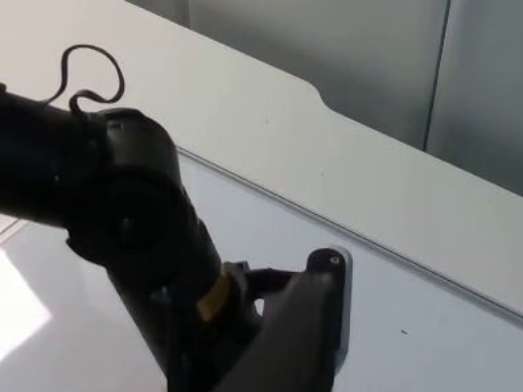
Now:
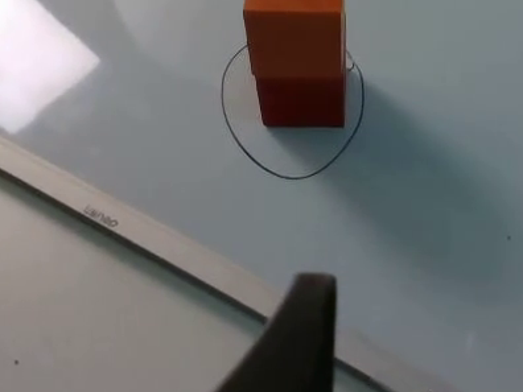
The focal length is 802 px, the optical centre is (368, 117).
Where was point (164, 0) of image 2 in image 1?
[131, 377]
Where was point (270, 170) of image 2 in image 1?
out of view
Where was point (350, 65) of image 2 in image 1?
out of view
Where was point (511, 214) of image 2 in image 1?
out of view
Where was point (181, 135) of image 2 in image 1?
out of view
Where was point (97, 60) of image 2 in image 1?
out of view
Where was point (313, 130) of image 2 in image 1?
out of view
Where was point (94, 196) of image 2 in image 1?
out of view
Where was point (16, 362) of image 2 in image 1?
out of view
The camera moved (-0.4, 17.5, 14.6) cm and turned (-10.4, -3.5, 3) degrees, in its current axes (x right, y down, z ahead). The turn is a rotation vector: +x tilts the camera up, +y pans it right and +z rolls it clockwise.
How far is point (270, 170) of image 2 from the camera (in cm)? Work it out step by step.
In image 1: out of view, so can't triangulate
Depth by eye ≈ 45.6 cm
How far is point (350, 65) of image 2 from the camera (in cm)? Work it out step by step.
In image 1: out of view, so can't triangulate
Depth by eye ≈ 50.8 cm
